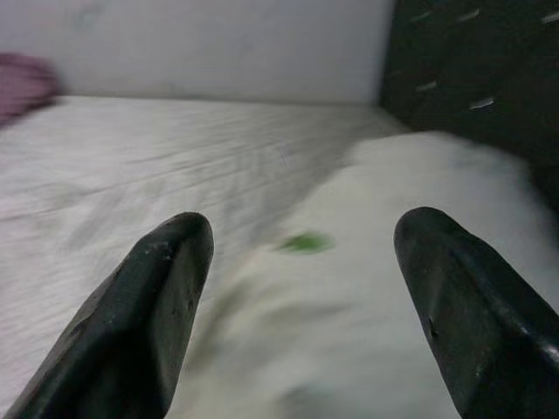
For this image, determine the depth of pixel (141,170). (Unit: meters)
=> 0.790m.
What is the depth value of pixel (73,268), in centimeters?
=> 49.7cm.
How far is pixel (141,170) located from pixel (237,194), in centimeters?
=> 24.1cm.
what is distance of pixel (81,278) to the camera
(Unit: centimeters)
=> 48.0cm.
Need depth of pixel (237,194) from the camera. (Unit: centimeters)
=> 71.3cm.
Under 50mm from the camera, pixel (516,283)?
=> No.
